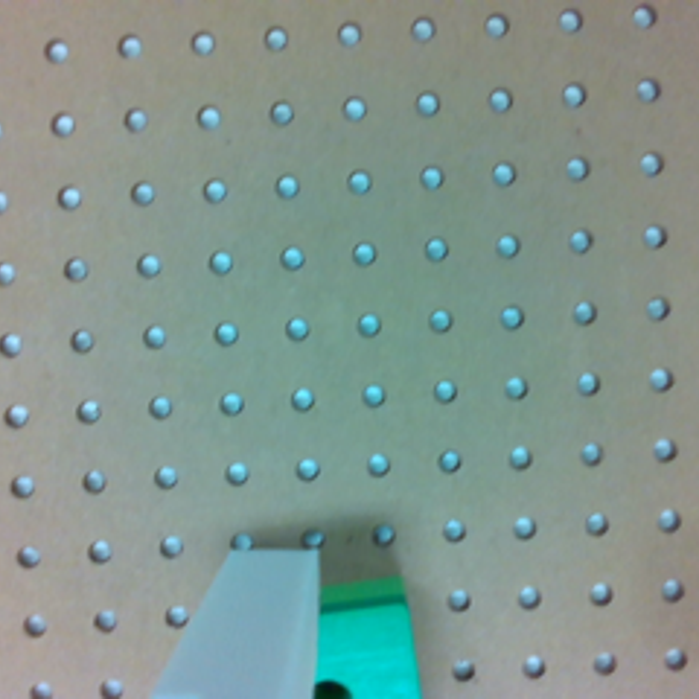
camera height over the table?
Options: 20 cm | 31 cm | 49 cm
31 cm

